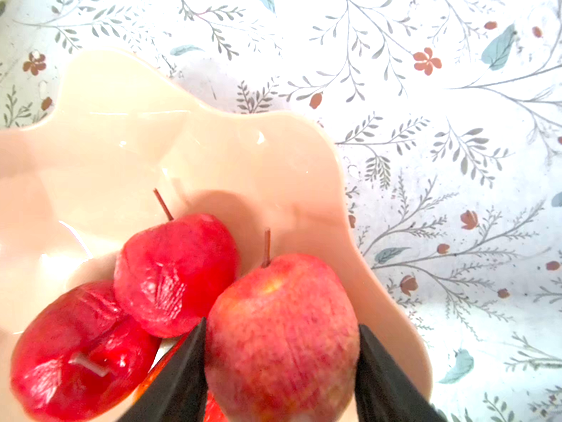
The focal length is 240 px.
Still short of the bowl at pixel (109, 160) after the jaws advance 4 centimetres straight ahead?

Yes.

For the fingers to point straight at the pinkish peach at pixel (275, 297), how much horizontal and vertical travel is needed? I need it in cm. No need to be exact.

0 centimetres to the left, then 2 centimetres up.

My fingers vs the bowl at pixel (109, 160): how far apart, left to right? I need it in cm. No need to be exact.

10 centimetres to the left.

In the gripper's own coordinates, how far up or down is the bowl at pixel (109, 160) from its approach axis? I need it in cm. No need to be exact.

5 centimetres up.

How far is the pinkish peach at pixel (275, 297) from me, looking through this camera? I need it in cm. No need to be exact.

8 centimetres.

